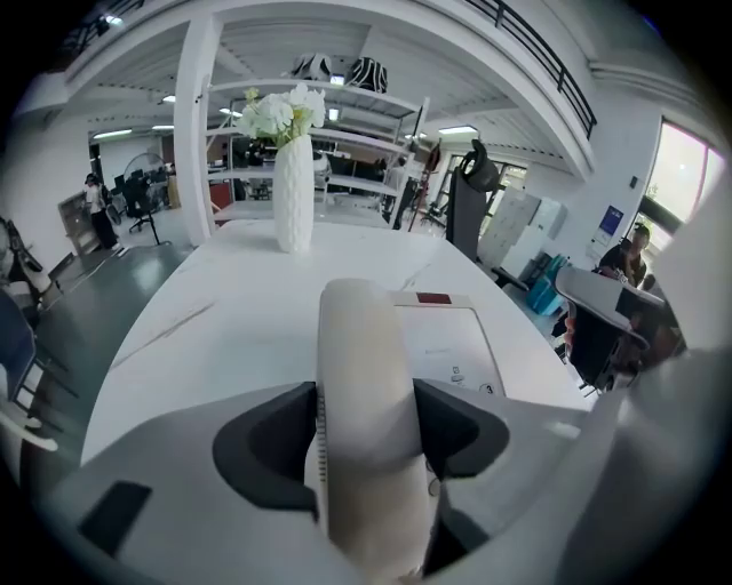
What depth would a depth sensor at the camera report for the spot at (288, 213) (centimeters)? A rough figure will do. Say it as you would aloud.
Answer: twenty-five centimetres
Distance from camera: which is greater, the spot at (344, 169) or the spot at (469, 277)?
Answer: the spot at (344, 169)
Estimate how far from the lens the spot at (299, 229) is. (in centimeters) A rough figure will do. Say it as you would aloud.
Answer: twenty-eight centimetres
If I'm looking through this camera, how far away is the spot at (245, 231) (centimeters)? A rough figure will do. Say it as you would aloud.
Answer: thirty-five centimetres
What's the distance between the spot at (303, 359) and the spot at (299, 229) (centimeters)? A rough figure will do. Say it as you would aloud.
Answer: twenty-two centimetres
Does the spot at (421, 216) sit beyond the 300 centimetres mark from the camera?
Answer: yes
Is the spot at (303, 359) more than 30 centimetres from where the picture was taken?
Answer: no
